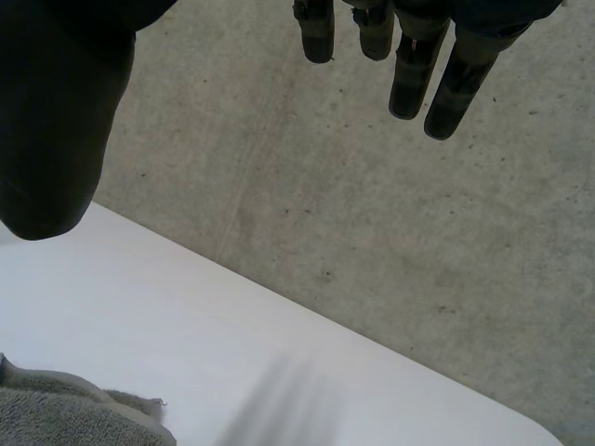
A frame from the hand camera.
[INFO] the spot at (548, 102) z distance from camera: 0.538 metres.
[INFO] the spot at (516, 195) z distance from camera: 0.566 metres.
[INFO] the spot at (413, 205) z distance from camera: 0.611 metres.
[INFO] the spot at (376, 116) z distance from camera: 0.608 metres.
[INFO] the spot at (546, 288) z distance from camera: 0.571 metres.
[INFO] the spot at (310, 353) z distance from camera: 0.542 metres.
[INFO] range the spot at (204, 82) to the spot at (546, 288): 0.683 metres.
